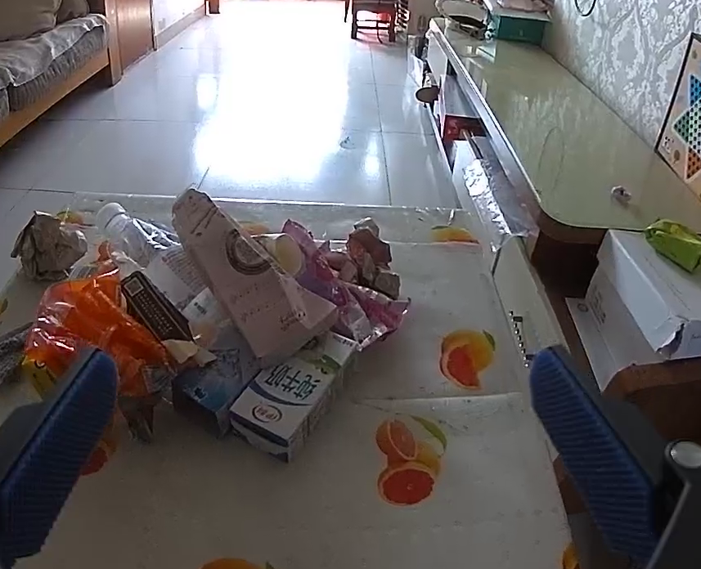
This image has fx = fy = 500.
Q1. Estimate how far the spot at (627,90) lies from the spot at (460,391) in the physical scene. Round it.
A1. 108 cm.

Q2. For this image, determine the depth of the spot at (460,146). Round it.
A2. 132 cm.

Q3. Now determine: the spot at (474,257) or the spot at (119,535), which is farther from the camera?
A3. The spot at (474,257).

